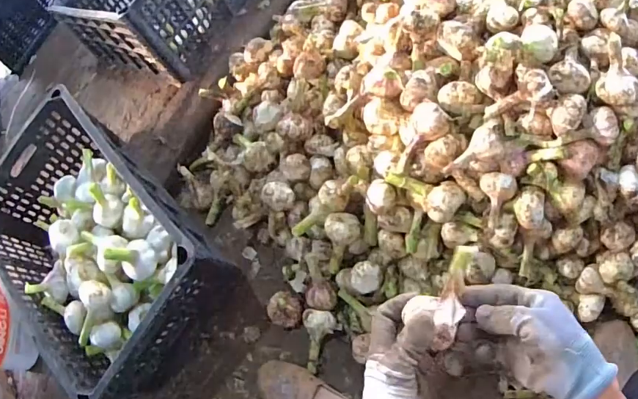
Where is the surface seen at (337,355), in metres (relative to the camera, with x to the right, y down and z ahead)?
(0.021, 0.248, 0.695)

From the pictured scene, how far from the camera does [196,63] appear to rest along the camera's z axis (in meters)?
0.870

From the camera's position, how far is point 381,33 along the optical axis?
25.87 inches

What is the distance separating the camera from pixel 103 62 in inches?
40.34

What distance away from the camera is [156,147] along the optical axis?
2.856 feet

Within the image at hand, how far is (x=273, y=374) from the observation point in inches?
26.22

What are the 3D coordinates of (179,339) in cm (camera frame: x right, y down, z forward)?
(-24.6, 22.3, 71.0)

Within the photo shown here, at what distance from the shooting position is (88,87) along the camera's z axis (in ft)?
3.357

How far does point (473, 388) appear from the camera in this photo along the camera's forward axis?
2.012 ft

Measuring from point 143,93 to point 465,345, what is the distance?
82.1 centimetres

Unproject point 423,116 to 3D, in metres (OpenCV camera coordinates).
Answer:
(0.127, -0.105, 0.548)

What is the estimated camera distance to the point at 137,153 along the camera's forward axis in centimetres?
85.7

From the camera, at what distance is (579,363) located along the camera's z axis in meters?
0.292
